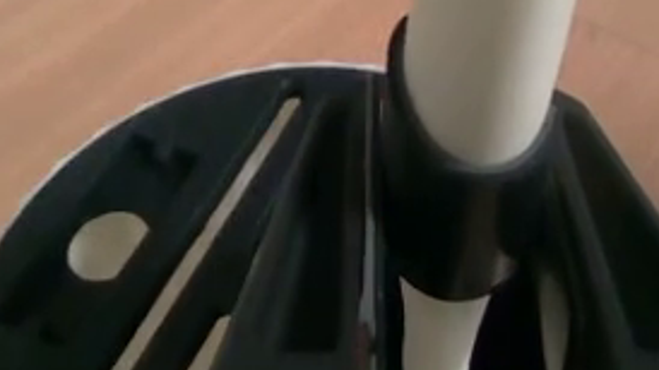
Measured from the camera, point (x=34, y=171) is 41.3 cm away.
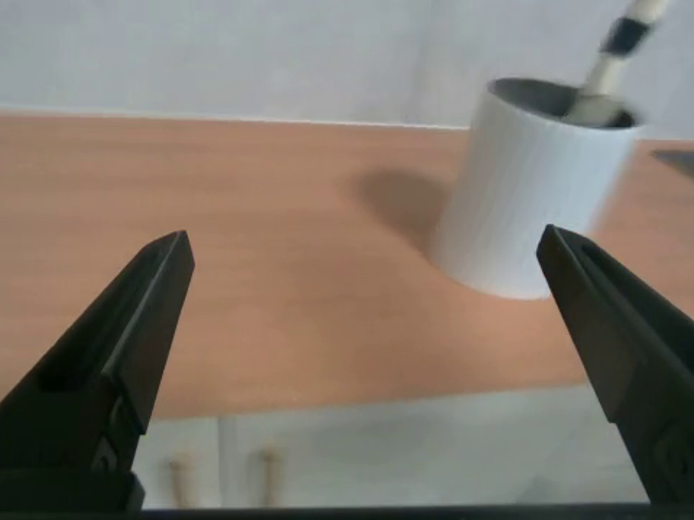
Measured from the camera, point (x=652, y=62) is 95.4 cm away.
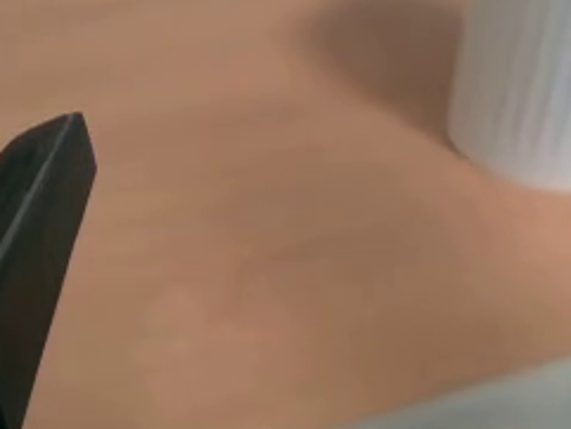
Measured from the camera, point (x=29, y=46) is 68.3 cm away.
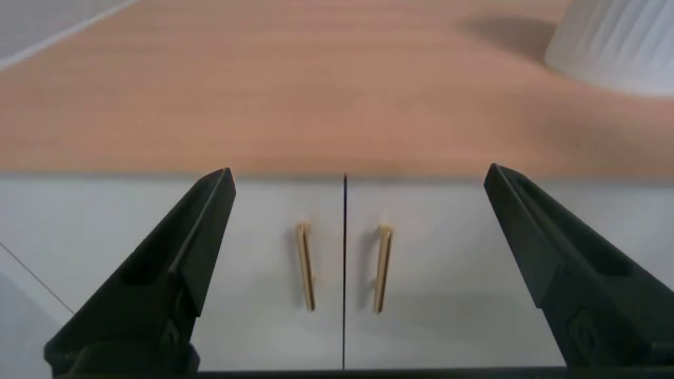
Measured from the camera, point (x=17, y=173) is 28.2 cm away.
